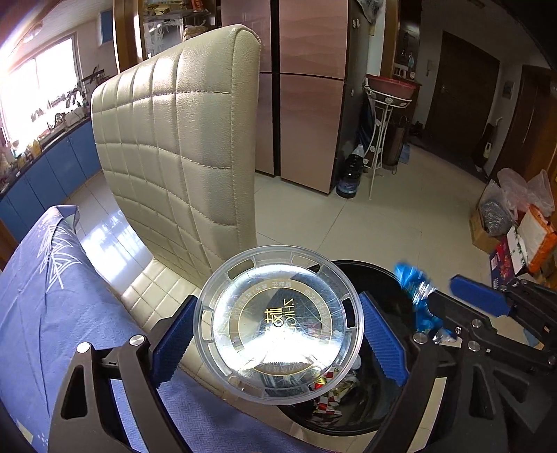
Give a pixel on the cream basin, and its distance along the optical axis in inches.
cream basin not visible

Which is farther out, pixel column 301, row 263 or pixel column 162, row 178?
pixel column 162, row 178

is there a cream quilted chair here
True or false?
true

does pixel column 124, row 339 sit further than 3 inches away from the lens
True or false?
true

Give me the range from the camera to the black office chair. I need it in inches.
black office chair not found

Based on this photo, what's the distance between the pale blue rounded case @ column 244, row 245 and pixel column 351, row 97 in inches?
pale blue rounded case not found

